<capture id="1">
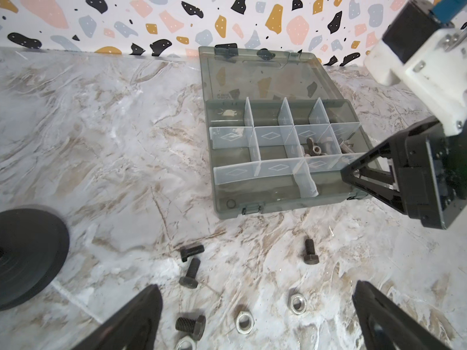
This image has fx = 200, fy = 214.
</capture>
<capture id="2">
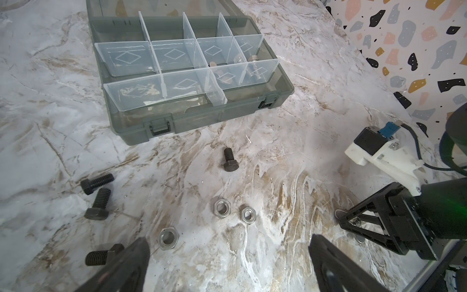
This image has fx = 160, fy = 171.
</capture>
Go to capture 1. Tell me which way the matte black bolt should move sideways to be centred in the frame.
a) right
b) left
b) left
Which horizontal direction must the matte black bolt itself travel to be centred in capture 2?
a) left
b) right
b) right
